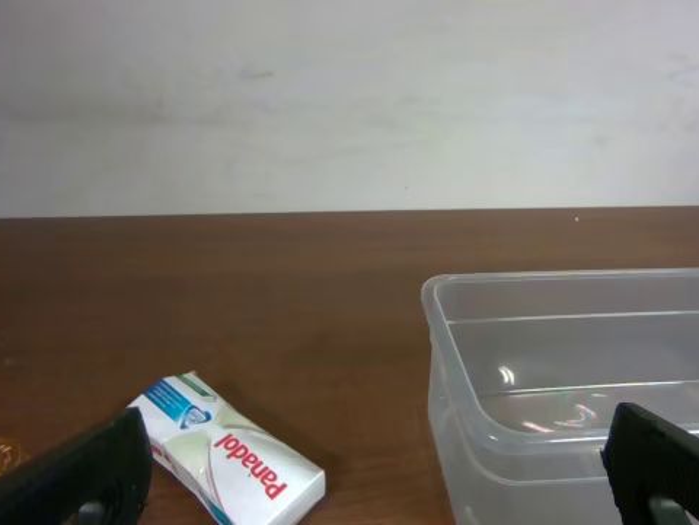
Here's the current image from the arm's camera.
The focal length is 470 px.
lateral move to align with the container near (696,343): Right 23.1 cm.
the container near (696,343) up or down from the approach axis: Down.
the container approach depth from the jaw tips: 21.4 cm.
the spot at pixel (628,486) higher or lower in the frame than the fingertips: Lower.
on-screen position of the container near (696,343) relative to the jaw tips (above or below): Above.
